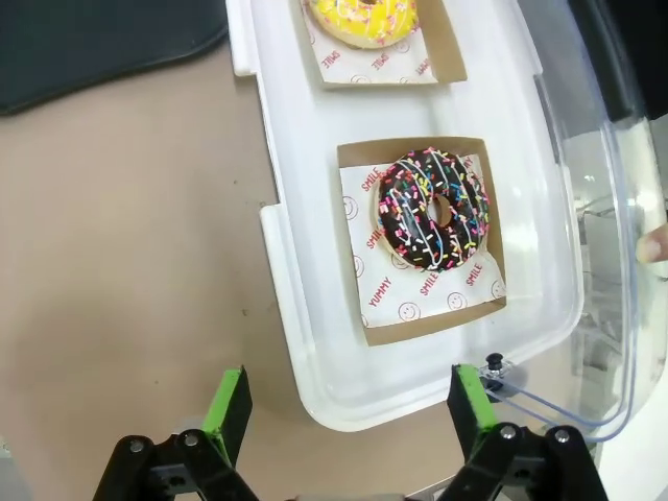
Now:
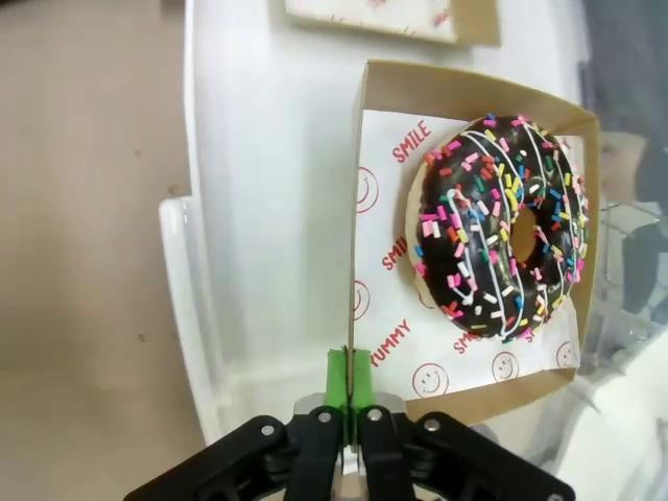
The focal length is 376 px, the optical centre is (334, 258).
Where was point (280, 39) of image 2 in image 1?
[318, 99]
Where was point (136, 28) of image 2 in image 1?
[220, 99]
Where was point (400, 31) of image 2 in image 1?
[395, 82]
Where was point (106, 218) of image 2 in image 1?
[215, 227]
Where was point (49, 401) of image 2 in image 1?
[164, 376]
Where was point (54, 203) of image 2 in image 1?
[174, 219]
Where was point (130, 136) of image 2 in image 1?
[228, 171]
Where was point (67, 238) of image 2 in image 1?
[185, 244]
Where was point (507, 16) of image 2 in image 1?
[471, 53]
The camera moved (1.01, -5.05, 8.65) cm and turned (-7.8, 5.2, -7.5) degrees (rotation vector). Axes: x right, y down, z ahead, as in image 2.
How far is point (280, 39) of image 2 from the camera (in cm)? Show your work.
Match in image 1: (318, 99)
Lens distortion: too large to triangulate
Estimated depth ~ 16.8 cm
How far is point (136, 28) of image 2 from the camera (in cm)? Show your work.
Match in image 1: (220, 99)
Lens distortion: too large to triangulate
Estimated depth ~ 14.7 cm
